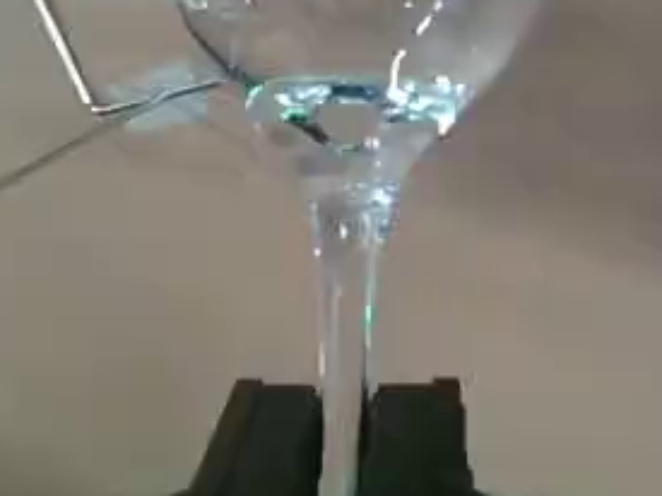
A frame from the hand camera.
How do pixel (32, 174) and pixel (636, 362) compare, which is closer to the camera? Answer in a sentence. Pixel (636, 362) is in front.
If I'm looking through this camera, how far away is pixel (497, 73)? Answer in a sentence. Its depth is about 15.6 inches.
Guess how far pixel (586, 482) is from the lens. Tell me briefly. Depth: 19.3 inches.
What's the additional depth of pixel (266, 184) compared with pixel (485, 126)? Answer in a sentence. It's 3.7 inches deeper.
